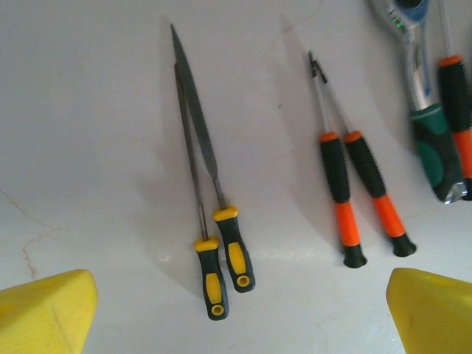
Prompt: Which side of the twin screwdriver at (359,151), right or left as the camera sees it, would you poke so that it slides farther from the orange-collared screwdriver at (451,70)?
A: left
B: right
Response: B

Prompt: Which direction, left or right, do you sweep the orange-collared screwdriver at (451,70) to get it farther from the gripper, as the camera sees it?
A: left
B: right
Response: B

